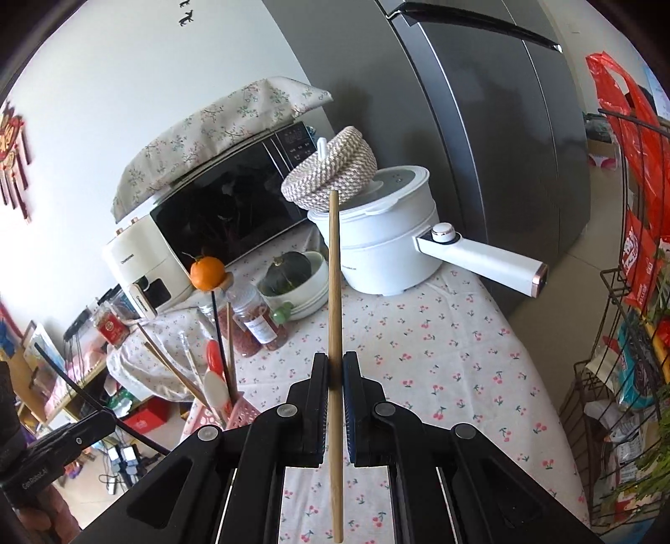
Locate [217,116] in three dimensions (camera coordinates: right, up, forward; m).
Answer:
(-0.271, 0.405, 0.438)

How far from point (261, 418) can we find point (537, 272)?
0.980 feet

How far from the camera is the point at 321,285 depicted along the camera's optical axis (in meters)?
0.498

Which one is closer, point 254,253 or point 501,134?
point 501,134

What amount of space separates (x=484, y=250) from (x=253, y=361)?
446mm

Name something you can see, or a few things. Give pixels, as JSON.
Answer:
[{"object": "bamboo chopstick", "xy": [334, 293]}]

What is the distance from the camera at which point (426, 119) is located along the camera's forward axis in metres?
0.408

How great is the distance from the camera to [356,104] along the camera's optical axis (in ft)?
1.884

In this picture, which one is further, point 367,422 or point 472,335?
point 472,335

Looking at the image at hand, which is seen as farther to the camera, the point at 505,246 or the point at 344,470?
the point at 505,246

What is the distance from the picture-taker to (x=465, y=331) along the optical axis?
339 mm

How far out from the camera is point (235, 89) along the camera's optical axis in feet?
2.145

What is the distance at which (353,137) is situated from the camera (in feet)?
1.119

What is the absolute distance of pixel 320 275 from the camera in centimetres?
49.7

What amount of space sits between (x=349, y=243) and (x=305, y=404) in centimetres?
34.6

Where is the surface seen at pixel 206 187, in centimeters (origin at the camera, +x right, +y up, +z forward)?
(-31.1, 25.6, 52.3)

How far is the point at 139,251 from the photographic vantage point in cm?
56.6

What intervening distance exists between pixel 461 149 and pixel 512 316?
20.05 inches
